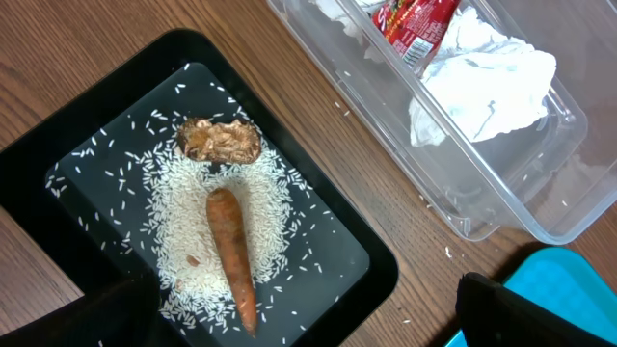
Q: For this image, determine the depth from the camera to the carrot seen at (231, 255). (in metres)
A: 0.245
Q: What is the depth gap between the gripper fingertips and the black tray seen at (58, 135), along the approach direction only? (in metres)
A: 0.154
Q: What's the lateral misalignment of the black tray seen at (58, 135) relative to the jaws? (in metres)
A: left: 0.191
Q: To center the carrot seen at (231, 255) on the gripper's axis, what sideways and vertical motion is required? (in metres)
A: left: 0.061, then down: 0.093
